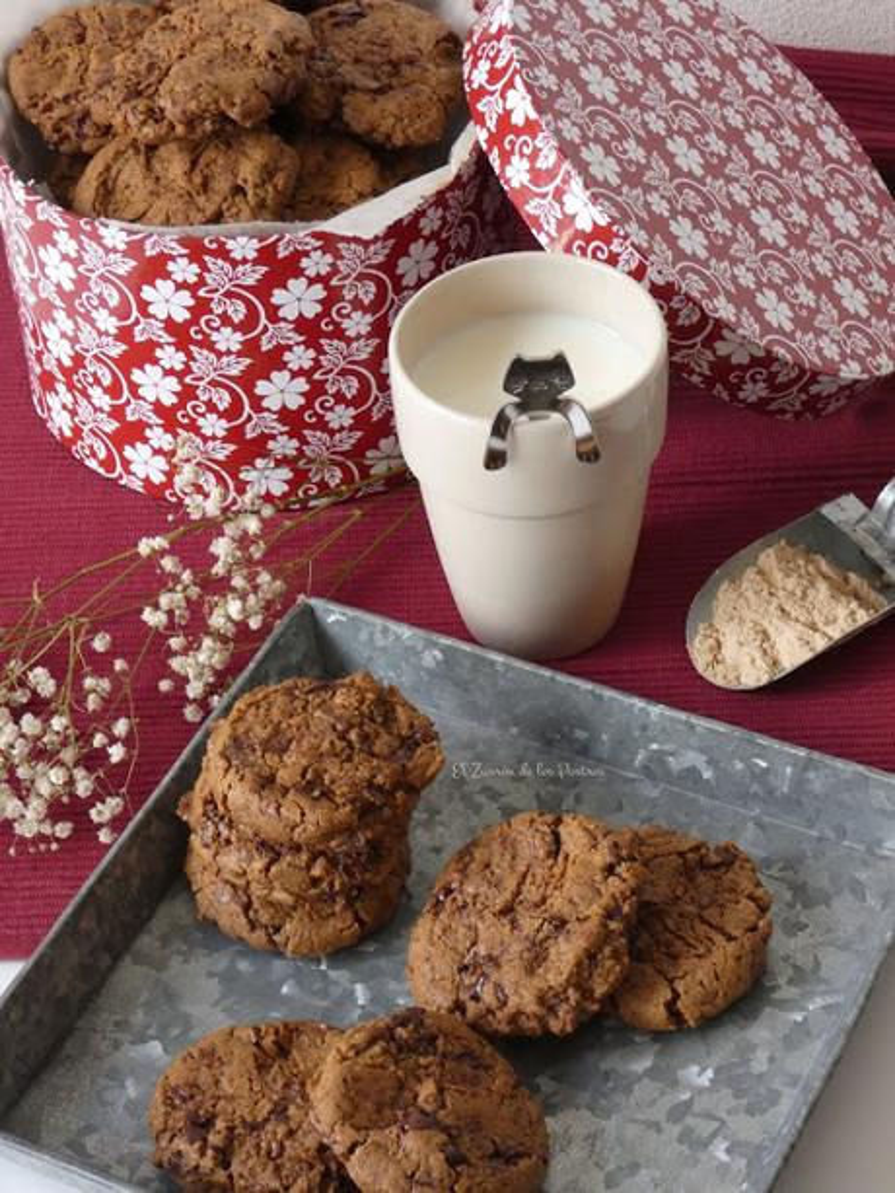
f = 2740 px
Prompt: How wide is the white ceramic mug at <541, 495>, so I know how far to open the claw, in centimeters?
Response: Around 7.9 centimeters, I'd say.

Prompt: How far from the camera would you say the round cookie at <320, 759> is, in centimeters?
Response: Around 76.6 centimeters.

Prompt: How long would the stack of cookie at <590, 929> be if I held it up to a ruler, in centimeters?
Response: It's 9.8 centimeters long.

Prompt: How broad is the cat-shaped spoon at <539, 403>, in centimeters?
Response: It measures about 3.6 centimeters.

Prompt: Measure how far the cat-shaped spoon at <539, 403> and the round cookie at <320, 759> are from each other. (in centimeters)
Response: My estimate is 12.8 centimeters.

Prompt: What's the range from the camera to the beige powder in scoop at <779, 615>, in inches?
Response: Close to 34.4 inches.

